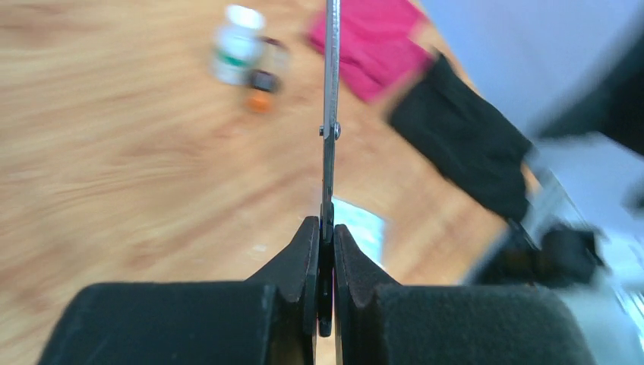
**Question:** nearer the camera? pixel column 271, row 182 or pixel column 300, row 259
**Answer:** pixel column 300, row 259

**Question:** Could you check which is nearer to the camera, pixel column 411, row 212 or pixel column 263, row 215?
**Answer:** pixel column 263, row 215

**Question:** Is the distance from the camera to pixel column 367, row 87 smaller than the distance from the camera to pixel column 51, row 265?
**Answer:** no

